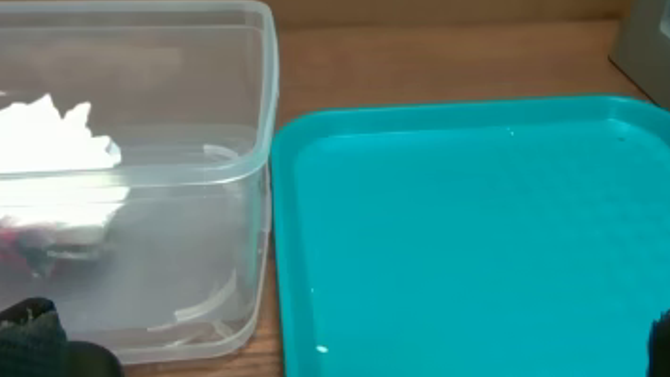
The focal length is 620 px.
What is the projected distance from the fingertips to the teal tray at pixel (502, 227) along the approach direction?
~22.8 cm
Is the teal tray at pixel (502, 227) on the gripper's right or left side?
right
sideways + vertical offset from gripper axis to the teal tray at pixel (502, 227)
8.4 cm right / 14.7 cm down
